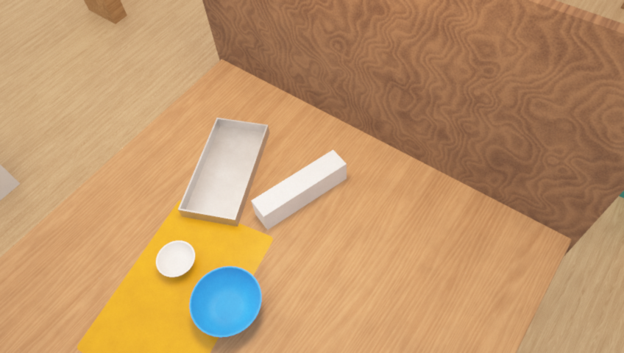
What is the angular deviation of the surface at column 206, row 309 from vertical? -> 51 deg
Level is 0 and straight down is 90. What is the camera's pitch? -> 57 deg
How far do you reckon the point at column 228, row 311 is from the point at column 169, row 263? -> 175 mm
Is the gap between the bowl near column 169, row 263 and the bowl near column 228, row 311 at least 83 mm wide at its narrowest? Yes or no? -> No
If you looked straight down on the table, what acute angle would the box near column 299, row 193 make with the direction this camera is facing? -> 59 deg
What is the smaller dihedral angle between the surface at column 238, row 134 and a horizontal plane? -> 0 deg
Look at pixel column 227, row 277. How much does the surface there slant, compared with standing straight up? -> 38 deg
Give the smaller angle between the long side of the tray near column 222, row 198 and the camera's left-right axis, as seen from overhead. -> 77 deg
